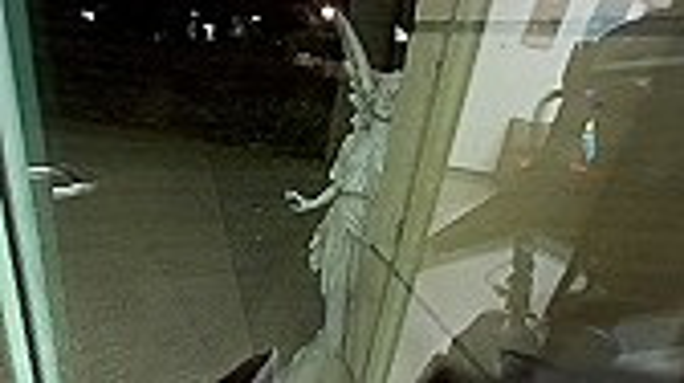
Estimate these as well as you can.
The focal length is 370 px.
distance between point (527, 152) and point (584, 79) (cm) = 7.1
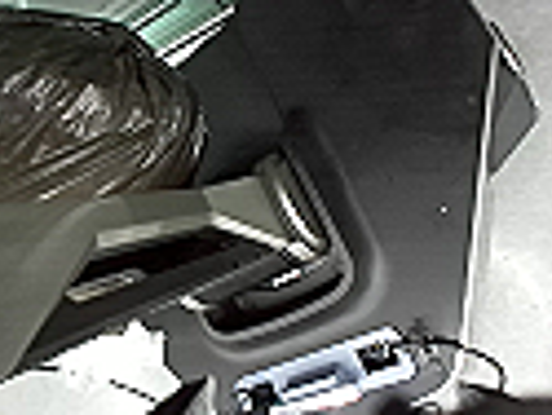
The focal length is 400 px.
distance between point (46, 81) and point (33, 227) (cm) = 13.6
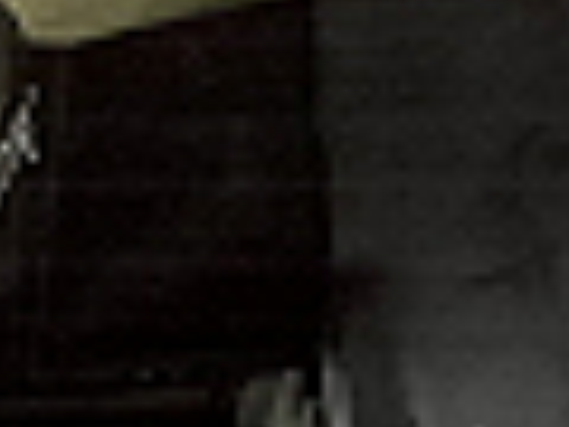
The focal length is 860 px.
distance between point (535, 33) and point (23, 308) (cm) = 31.3
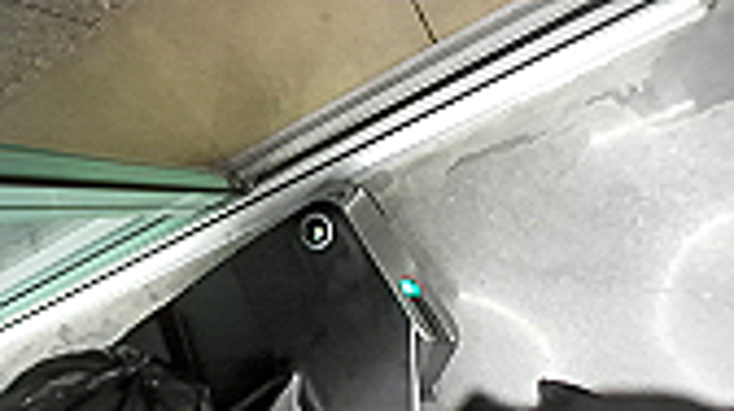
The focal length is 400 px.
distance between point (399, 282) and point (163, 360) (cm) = 42.5
